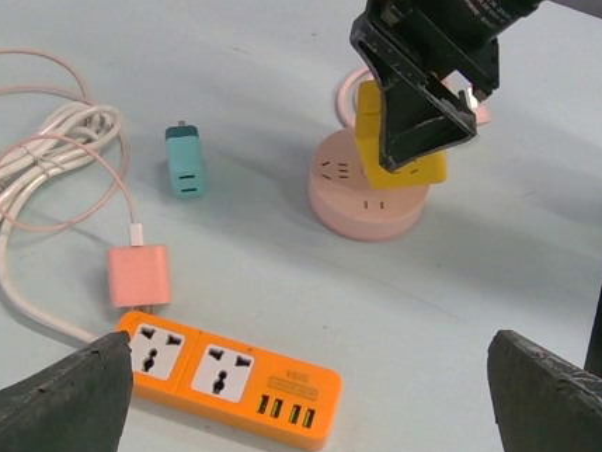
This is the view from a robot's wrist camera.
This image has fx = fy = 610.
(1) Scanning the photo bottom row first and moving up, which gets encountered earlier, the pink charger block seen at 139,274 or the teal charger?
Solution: the pink charger block
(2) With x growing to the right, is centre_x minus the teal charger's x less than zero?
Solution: no
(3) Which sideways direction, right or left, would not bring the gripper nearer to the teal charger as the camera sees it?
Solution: right
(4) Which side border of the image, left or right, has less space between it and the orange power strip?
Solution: left
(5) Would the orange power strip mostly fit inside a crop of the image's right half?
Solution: no
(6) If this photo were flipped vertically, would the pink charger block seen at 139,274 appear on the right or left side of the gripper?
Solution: left
